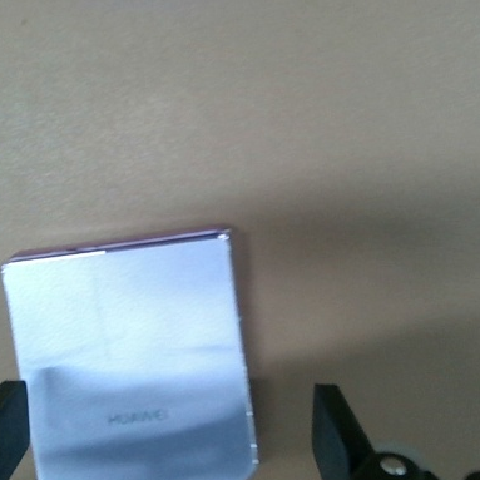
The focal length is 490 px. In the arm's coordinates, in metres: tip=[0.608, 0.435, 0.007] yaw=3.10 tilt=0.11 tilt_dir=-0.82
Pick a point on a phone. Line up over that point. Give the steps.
Phone: at (129, 369)
Where the gripper would land: (175, 396)
Gap right in the image ≈ -0.014 m
Gap up in the image ≈ 0.011 m
Image right, in the arm's axes = (cos(yaw), sin(yaw)) = (cos(3.10), sin(3.10)) = (-0.999, 0.042)
Image up, in the arm's axes = (-sin(yaw), cos(yaw)) = (-0.042, -0.999)
Move = gap right × image right + gap up × image up = -0.014 × (-0.999, 0.042) + 0.011 × (-0.042, -0.999) = (0.014, -0.012) m
Target = tip + move = (0.608, 0.435) + (0.014, -0.012) = (0.622, 0.423) m
Length of the move = √(0.014² + (-0.012)²) = 0.018 m
Lined up before moving (within 0.02 m)? 0.018 < 0.02, so yes
